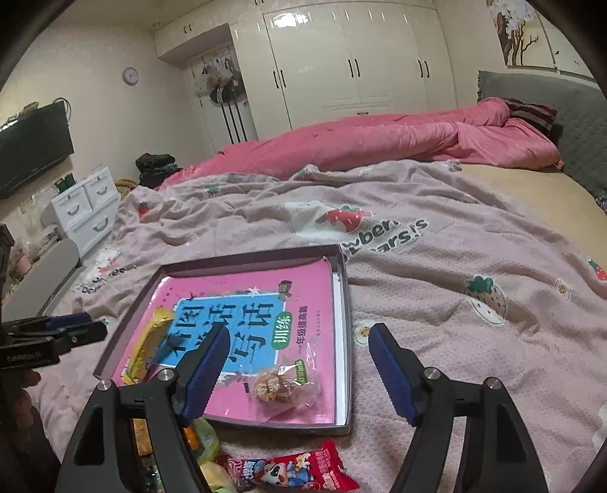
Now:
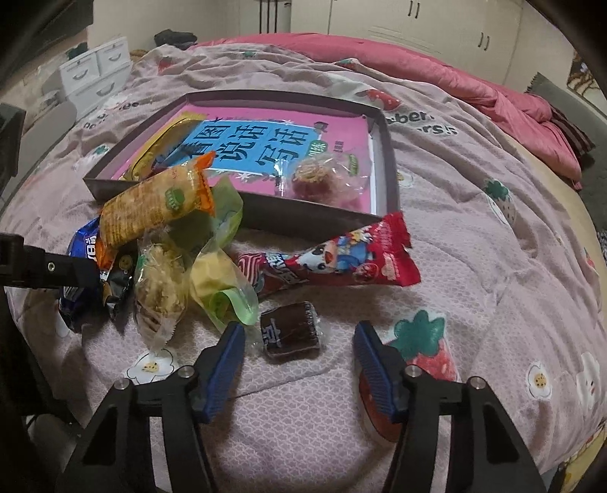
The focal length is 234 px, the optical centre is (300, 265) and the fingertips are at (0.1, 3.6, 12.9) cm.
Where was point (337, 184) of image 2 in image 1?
[291, 398]
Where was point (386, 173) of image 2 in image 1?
[347, 348]
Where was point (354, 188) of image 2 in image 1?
[311, 396]
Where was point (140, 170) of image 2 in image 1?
[137, 374]
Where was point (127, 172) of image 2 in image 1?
[126, 374]
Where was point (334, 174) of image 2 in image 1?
[287, 389]
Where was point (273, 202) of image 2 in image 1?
[240, 426]
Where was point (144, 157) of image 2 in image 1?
[136, 362]
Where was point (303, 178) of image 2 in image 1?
[261, 397]
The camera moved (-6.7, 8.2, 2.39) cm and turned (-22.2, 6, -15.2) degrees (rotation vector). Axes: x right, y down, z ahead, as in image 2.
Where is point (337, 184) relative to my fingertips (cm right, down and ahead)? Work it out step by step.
Same point in image 1: (291, 398)
Lens distortion: too large to triangulate
Estimated depth ≈ 15.4 cm
Right of the camera ≈ 2.6 cm
Down from the camera ≈ -5.6 cm
From the fingertips = (right, down, depth) - fingertips = (2.6, -5.6, 15.4) - (0.1, 3.6, 12.9) = (2.5, -9.2, 2.5) cm
Between the fingers? no
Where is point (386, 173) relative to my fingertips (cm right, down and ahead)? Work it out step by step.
Same point in image 1: (347, 348)
Lens distortion: too large to triangulate
Estimated depth ≈ 19.0 cm
Right of the camera ≈ 7.7 cm
Down from the camera ≈ -8.3 cm
From the fingertips = (right, down, depth) - fingertips = (7.7, -8.3, 19.0) - (0.1, 3.6, 12.9) = (7.6, -11.9, 6.1) cm
Between the fingers? no
